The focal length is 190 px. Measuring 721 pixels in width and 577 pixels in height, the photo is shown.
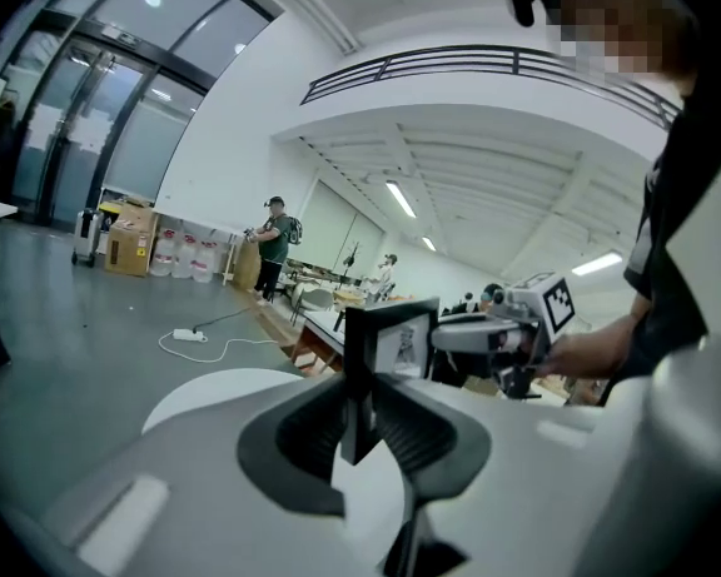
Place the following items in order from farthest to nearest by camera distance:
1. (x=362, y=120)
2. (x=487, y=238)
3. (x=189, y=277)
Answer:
(x=487, y=238)
(x=189, y=277)
(x=362, y=120)

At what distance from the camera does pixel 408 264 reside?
19.543 feet

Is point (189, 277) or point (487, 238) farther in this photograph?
point (487, 238)

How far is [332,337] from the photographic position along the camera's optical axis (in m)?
1.39

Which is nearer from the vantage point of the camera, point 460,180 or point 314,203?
point 460,180

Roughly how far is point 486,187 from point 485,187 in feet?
0.06

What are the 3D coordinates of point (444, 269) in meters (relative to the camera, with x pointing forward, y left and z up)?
(5.280, -2.485, 0.541)

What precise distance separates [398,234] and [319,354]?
5198 millimetres

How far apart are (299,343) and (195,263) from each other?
6.076 feet

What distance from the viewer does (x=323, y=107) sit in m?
1.73

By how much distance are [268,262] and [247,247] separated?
0.59m

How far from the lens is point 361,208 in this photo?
486.4cm

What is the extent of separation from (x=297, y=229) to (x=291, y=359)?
7.058 feet

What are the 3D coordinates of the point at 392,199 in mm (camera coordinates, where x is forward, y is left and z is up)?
(4116, -751, 2074)

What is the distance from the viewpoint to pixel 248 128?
2.10m

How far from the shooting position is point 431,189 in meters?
2.90

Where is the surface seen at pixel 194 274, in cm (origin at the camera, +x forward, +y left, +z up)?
(202.7, 220.6, 16.5)

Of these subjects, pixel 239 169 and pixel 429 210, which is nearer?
pixel 239 169

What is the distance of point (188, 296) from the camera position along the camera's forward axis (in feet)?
5.47

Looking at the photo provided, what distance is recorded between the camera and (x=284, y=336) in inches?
83.60

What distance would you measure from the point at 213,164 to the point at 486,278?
637.8 cm

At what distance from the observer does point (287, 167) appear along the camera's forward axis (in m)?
2.92

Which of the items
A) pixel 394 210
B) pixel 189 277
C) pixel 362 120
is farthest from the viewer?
pixel 394 210
